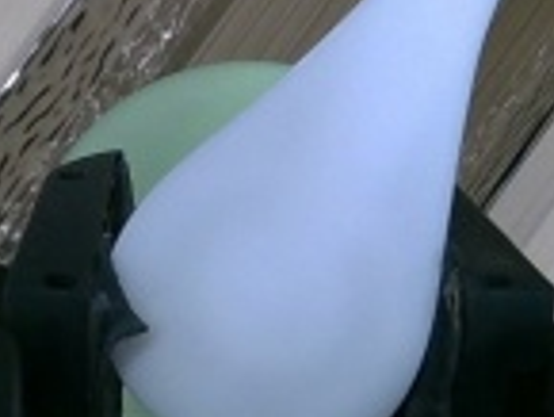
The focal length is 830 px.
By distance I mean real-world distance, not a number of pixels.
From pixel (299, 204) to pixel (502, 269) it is 2.1 cm.
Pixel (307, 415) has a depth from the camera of 8.6 cm.
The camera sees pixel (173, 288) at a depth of 8.6 cm.
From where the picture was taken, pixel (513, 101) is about 35.2 cm away.
